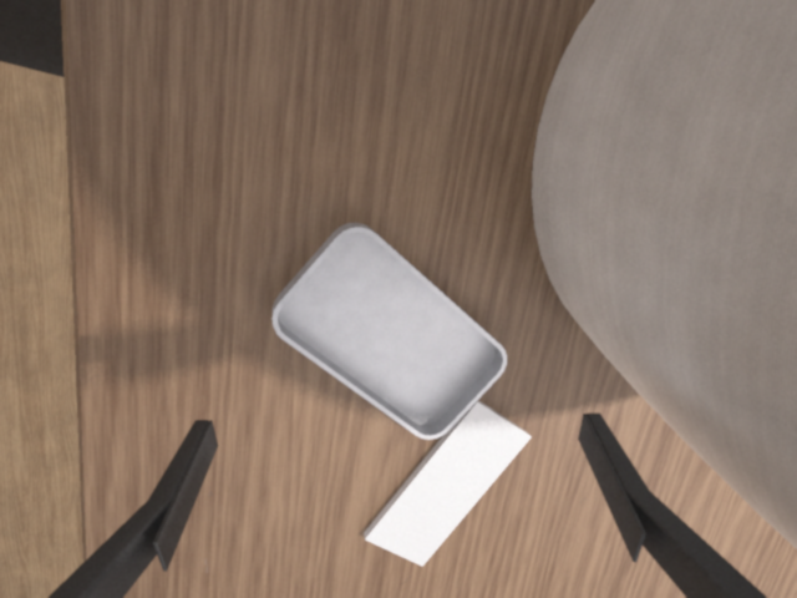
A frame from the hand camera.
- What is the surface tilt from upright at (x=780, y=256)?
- 5 deg
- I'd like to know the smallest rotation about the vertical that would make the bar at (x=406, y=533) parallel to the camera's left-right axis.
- 52 deg
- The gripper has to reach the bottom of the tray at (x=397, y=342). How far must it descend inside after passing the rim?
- 0.3in
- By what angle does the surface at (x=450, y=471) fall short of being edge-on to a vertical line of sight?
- 90 deg
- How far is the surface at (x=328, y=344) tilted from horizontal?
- 0 deg
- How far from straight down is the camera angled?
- 22 deg
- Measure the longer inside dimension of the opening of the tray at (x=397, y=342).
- 3.4in
